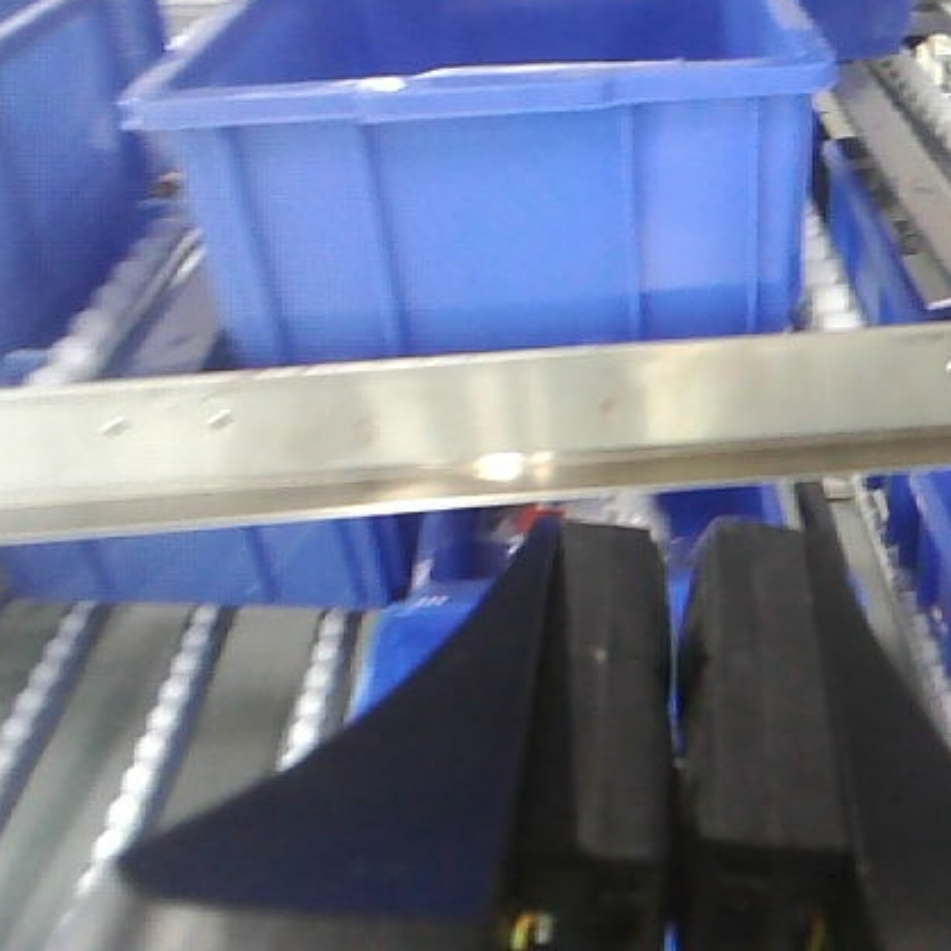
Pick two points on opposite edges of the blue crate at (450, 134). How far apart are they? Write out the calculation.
Physical size ≈ 33.1 cm
Endpoints: (177, 152), (808, 112)
Size in pixels = √((808 - 177)² + (152 - 112)²) = 632 px
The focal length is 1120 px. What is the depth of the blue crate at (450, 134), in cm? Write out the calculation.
Depth = focal length · physical size / size in pixels = 1120 · 33.1 / 632 = 58.7 cm
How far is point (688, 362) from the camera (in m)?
0.627
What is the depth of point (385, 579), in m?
1.167
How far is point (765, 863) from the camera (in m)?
0.075
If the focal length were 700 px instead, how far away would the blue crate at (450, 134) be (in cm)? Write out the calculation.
Depth = focal length · physical size / size in pixels = 700 · 33.1 / 632 = 36.7 cm
